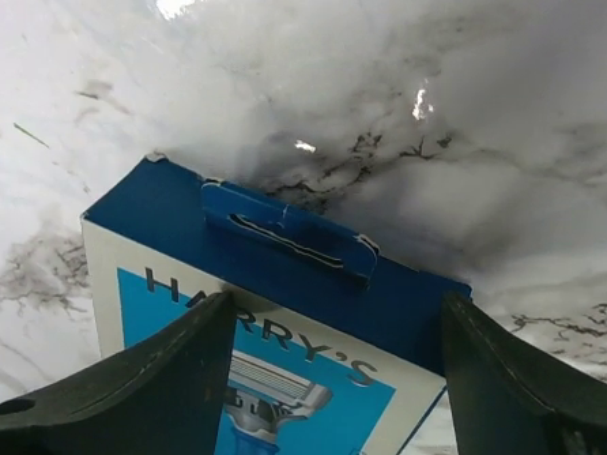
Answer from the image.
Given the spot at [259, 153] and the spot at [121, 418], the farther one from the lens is the spot at [259, 153].
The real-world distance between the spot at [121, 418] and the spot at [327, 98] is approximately 92 mm.
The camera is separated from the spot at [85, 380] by 91 mm.
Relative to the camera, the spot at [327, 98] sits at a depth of 140 mm.
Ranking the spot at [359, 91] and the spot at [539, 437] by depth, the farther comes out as the spot at [359, 91].
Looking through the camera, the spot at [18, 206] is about 226 mm away.
